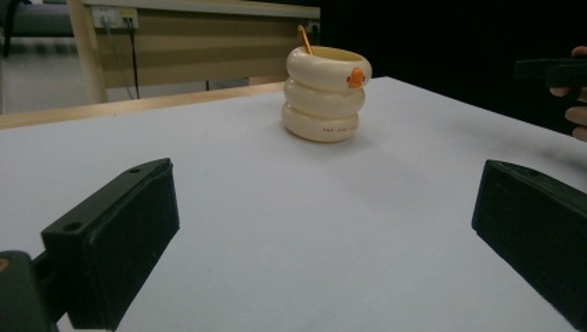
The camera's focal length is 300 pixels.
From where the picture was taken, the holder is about thirteen inches away.
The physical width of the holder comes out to four inches.
